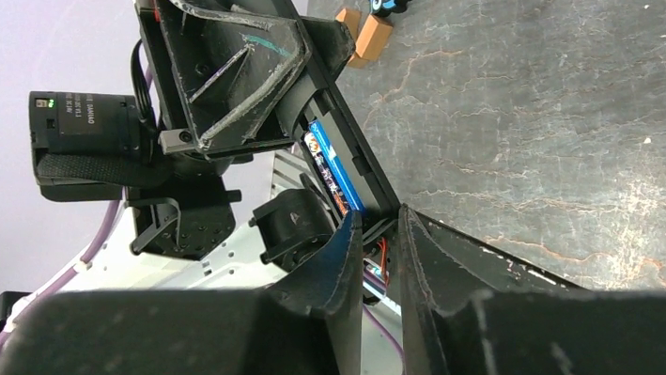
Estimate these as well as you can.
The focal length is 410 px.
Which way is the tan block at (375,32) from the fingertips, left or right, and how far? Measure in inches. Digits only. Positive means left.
+0.4
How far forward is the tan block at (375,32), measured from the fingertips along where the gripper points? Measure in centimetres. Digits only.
36.3
